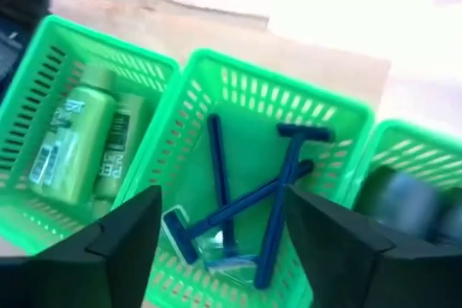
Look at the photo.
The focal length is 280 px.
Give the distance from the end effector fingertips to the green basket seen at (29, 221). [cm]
16.2 cm
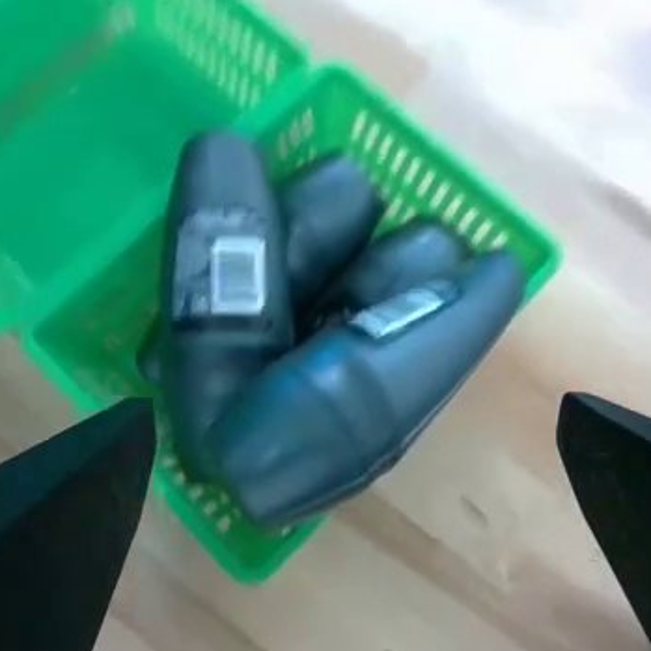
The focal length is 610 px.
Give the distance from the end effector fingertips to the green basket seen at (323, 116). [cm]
16.4 cm
